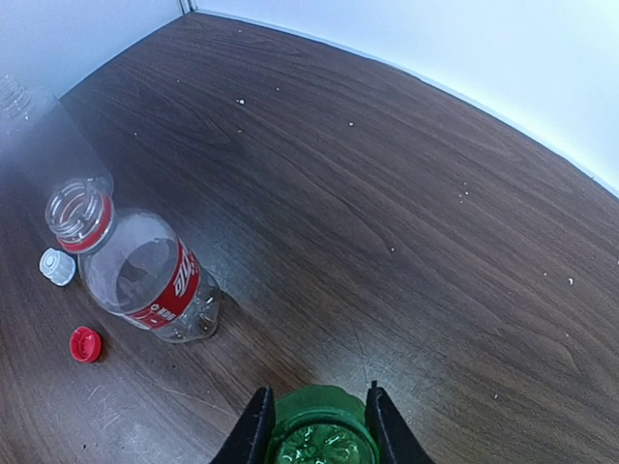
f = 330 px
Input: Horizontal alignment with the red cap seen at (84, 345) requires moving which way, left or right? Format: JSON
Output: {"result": "left"}
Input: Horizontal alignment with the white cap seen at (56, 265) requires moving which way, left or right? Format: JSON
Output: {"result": "left"}
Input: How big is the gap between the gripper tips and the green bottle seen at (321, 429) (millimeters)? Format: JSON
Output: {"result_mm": 9}
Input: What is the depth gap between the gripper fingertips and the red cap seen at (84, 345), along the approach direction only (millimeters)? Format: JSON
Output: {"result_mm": 106}
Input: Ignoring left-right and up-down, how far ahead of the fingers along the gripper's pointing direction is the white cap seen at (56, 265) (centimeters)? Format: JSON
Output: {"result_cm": 14.9}
